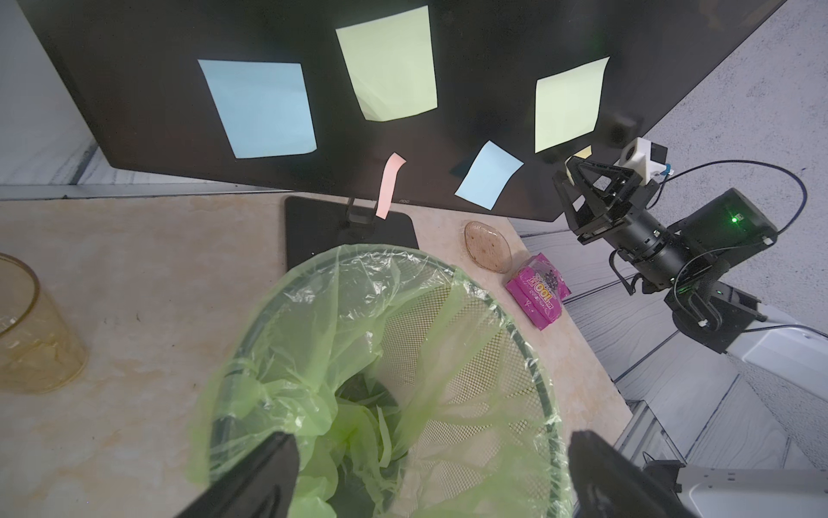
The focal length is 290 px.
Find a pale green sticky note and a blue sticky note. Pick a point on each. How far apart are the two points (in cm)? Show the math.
Pale green sticky note: at (386, 45), depth ≈ 23.7 cm
Blue sticky note: at (260, 96), depth ≈ 24.9 cm
Gap across the image ≈ 11.5 cm
Depth gap = 24.9 − 23.7 = 1.2 cm
Straight-line distance = √(gap across the image² + depth gap²) = √(11.5² + 1.2²) = 11.6 cm
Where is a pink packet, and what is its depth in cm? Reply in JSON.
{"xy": [536, 286], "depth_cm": 66.1}
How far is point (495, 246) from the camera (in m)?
0.718
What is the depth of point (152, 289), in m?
0.365
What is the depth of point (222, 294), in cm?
39.9
